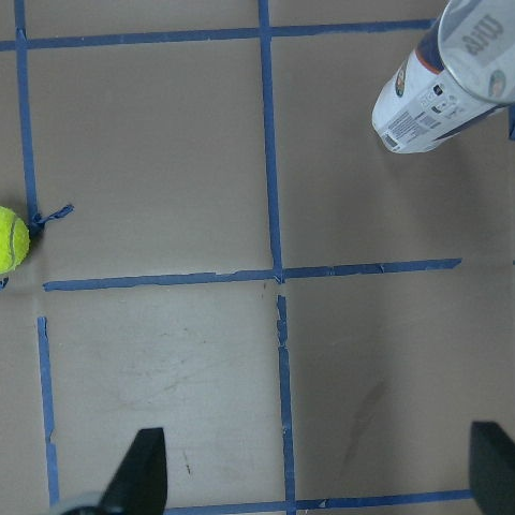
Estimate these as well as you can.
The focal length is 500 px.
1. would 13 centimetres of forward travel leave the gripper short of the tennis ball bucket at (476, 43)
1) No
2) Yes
2
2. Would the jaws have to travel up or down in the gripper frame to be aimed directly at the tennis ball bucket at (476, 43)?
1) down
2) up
2
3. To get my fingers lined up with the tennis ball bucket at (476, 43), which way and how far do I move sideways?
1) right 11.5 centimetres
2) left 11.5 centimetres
1
